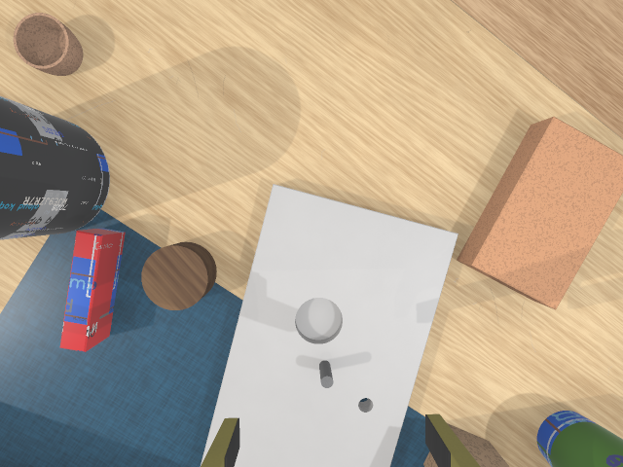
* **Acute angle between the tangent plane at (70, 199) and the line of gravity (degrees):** 0
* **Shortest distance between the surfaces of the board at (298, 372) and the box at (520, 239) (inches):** 0.4
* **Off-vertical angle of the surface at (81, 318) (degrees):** 90
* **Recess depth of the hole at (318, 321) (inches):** 0.3
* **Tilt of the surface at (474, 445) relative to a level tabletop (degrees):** 90
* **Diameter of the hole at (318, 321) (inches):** 1.2
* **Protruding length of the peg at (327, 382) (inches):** 0.9
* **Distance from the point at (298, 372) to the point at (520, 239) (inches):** 6.4
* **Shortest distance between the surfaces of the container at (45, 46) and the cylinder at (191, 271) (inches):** 4.9
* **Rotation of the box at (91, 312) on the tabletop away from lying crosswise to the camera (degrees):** 79
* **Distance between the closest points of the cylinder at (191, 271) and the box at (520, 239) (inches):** 6.4
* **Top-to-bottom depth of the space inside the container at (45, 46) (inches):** 0.6
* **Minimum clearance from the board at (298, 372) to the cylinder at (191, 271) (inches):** 0.9
